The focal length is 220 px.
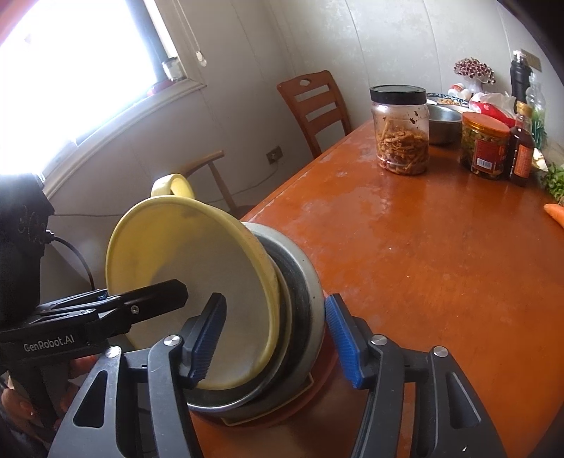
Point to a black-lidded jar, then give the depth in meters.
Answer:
(400, 128), 0.248 meters

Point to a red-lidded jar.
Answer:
(485, 144)

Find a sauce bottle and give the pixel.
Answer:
(522, 155)

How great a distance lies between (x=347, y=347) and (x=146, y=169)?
91.4 centimetres

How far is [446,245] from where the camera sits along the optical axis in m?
0.19

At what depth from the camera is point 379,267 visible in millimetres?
205

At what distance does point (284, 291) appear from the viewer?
0.350 ft

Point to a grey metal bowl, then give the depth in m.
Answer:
(303, 310), 0.114 m

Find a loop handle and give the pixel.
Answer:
(181,183)

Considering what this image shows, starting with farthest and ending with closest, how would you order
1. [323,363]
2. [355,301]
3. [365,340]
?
[355,301], [323,363], [365,340]

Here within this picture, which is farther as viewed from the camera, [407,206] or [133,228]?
[407,206]

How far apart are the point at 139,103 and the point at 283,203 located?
2.537 ft

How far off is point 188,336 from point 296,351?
0.196ft

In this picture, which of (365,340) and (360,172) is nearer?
(365,340)

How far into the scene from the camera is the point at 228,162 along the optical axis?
1.00 metres

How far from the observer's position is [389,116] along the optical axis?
247 millimetres

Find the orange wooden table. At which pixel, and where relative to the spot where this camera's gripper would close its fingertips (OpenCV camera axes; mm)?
(441,264), offset (168, -12, 50)

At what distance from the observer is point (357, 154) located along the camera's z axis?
0.38 meters

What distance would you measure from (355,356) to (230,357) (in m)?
0.07

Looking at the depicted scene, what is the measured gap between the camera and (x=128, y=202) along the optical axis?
709 millimetres

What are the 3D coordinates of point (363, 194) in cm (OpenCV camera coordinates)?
(12.4, -6.7, 29.2)

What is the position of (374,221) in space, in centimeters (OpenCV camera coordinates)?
(11.9, -2.5, 25.1)

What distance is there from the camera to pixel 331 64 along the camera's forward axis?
0.88 m
